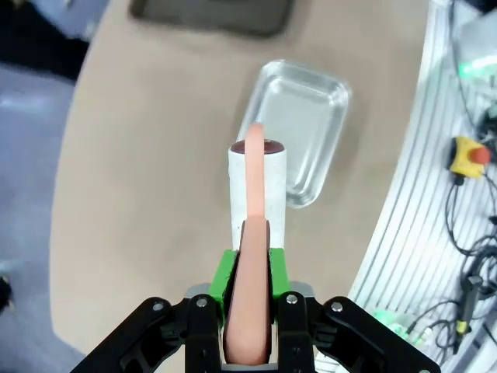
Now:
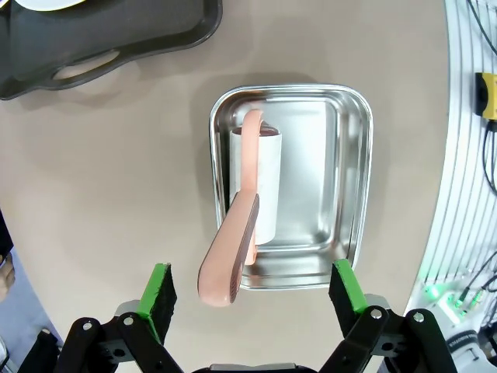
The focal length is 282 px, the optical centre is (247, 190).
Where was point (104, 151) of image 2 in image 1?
[183, 78]
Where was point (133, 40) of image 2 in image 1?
[232, 24]
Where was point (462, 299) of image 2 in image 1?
[408, 333]
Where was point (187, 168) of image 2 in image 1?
[231, 106]
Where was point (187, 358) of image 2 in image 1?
[155, 272]
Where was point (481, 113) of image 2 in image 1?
[449, 168]
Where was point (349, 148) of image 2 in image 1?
[334, 123]
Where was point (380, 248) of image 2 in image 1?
[340, 213]
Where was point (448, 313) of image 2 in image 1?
hidden
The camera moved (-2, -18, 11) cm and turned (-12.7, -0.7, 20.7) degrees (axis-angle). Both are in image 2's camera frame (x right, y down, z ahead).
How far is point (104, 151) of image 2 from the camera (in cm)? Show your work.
Same point in image 1: (183, 78)
Lens distortion: too large to triangulate
Estimated depth ≈ 27.3 cm
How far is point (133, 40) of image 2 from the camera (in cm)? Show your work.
Same point in image 1: (232, 24)
Lens distortion: too large to triangulate
Estimated depth ≈ 22.6 cm
